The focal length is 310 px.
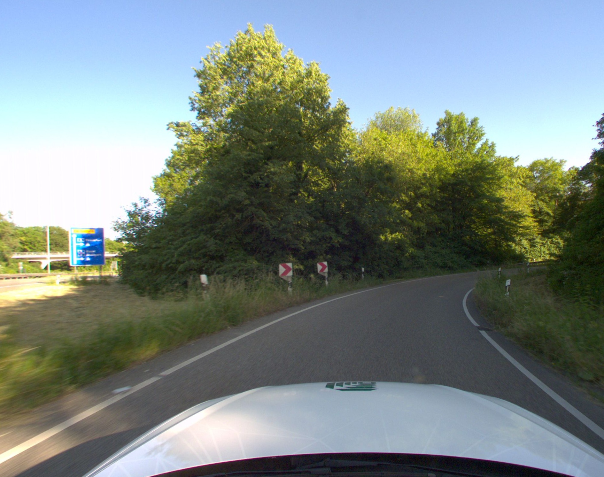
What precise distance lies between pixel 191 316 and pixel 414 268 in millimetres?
24318

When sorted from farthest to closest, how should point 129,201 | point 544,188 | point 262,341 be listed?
point 544,188 → point 129,201 → point 262,341

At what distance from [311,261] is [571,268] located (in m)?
13.4

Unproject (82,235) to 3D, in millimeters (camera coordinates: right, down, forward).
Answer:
(-21419, -142, 34583)

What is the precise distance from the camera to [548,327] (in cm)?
435

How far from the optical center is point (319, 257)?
63.4 feet

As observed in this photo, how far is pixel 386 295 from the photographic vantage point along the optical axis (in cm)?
1343

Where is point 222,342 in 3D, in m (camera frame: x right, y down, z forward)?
(-1.44, 1.91, 5.89)

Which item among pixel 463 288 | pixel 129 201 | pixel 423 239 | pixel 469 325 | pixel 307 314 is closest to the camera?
pixel 469 325

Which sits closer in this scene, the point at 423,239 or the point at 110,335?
the point at 110,335

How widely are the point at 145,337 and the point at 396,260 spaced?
957 inches

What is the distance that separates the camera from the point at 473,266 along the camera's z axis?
33.5 metres

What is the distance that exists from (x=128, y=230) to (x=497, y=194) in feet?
132

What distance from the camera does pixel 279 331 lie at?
22.1ft

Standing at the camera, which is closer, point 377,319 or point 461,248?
point 377,319

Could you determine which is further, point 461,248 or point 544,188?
point 544,188

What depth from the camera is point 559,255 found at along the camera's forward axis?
18242 millimetres

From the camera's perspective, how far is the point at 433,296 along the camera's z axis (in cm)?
1318

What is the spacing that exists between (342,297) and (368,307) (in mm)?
2693

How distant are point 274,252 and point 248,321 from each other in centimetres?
1366

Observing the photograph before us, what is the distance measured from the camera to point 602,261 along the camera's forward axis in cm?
1012

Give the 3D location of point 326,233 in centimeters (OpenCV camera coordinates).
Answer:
(162, -31, 1968)

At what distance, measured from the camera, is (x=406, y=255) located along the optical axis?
29211mm
